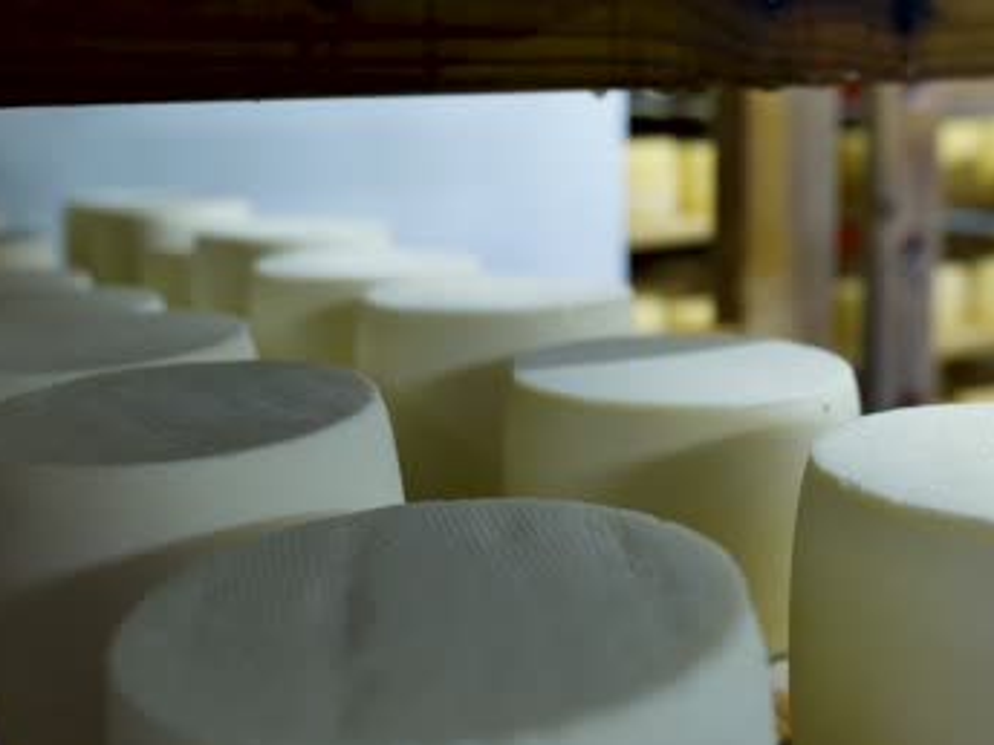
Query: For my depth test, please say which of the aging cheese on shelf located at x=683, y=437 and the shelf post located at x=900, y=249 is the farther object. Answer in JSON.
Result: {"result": "shelf post"}
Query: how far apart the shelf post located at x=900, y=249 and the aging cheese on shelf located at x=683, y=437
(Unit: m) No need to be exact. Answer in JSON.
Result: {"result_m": 1.4}
